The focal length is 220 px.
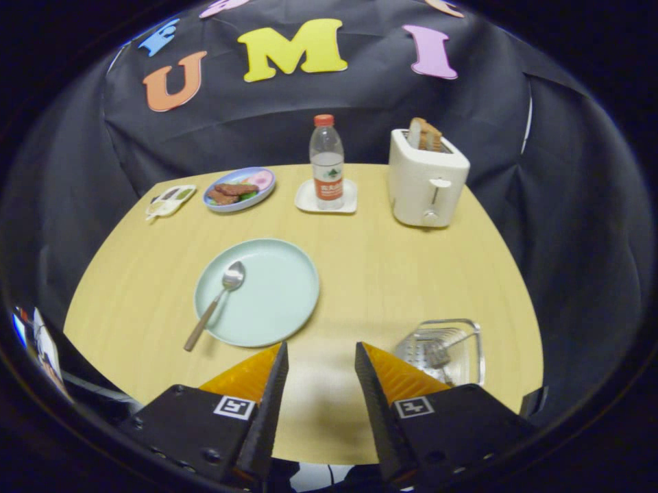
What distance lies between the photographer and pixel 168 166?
71.9 cm

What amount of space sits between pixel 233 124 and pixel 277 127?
6.86 inches

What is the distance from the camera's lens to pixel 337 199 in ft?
1.505

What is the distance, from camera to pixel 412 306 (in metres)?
0.302

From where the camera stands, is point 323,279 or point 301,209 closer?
point 323,279

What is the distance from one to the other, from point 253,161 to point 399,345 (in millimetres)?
817

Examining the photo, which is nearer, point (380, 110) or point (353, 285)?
point (353, 285)

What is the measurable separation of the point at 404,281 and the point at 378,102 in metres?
0.645

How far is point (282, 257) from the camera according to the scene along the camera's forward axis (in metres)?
0.381

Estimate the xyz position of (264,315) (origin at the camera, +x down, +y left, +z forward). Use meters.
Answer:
(0.117, 0.095, 0.301)

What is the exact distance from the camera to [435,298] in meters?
0.309

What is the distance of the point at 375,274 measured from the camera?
1.157 ft

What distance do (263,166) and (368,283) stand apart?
2.213 ft

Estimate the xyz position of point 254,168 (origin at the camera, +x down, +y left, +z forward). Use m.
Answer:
(-0.271, 0.223, 0.603)

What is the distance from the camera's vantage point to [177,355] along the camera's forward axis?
9.53 inches

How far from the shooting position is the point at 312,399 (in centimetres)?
20.9

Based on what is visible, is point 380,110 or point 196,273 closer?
point 196,273

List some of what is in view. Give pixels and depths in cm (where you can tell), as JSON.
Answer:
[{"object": "spoon", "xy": [219, 293], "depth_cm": 31.7}, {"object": "fork", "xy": [443, 350]}, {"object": "wire cutlery holder", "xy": [475, 346]}, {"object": "pale green plate", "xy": [277, 294], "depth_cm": 32.9}]
